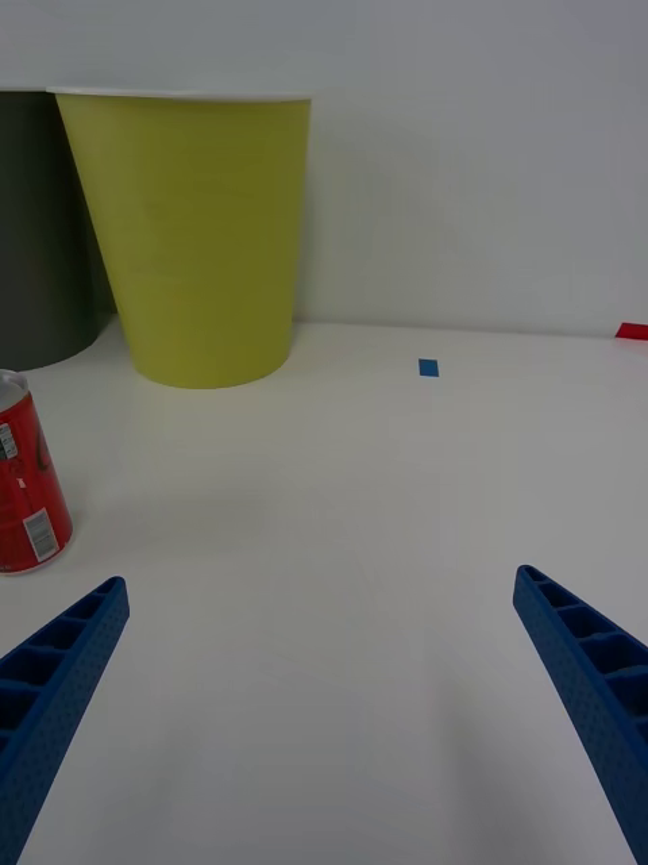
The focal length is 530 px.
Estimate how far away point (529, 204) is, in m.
0.53
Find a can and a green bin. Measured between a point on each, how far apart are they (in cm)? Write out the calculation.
Can: pixel (27, 472), depth ≈ 26.8 cm
Green bin: pixel (195, 230), depth ≈ 39.4 cm
Offset across the image ≈ 18.1 cm
Depth offset = 39.4 − 26.8 = 12.6 cm
Straight-line distance = √(offset across the image² + depth offset²) = √(18.1² + 12.6²) = 22.1 cm
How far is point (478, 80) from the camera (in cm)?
47.4
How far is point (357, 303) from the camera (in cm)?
60.6
